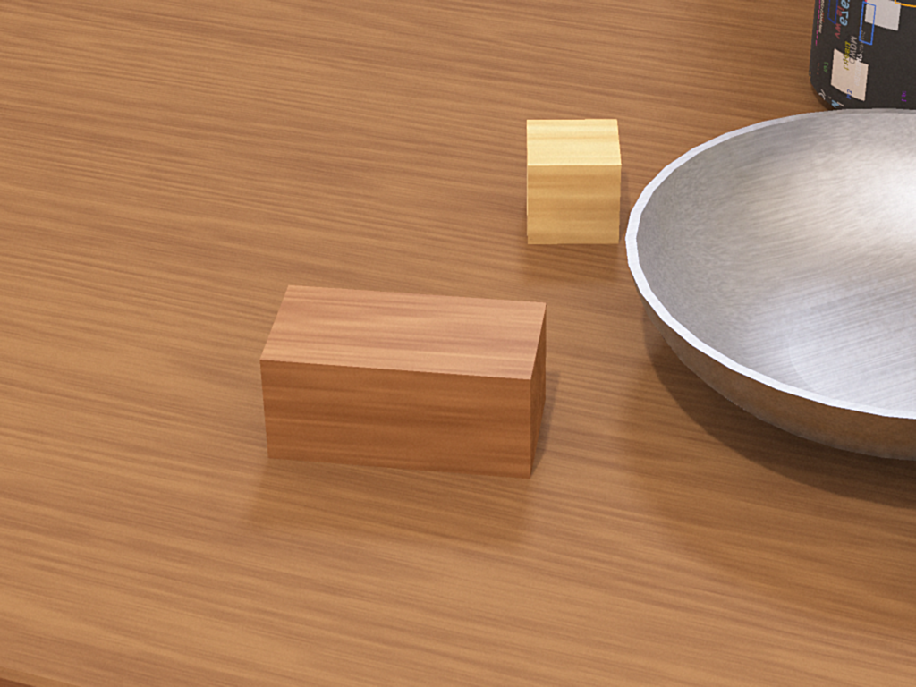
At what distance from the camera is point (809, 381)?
2.109ft

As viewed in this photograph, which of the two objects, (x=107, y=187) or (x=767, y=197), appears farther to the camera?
(x=107, y=187)

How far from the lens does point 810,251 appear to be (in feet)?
2.273

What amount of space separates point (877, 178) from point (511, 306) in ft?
0.500

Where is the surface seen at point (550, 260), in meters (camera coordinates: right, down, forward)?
(0.031, -0.027, 0.708)

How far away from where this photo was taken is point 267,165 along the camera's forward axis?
2.501 feet

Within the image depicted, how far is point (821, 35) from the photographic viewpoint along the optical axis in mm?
775

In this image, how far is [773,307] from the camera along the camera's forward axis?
2.214 feet

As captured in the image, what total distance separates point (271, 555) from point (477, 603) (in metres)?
0.060

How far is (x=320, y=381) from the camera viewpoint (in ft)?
1.981

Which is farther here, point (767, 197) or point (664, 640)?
point (767, 197)

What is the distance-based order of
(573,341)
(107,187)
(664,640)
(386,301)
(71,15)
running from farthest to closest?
(71,15) > (107,187) > (573,341) > (386,301) > (664,640)

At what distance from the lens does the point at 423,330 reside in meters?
0.613

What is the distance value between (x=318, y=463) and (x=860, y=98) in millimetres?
265

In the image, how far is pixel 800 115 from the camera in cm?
69.8

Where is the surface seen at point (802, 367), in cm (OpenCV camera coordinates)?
(10.5, 0.7, 64.9)

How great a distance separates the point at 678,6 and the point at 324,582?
36.9 cm
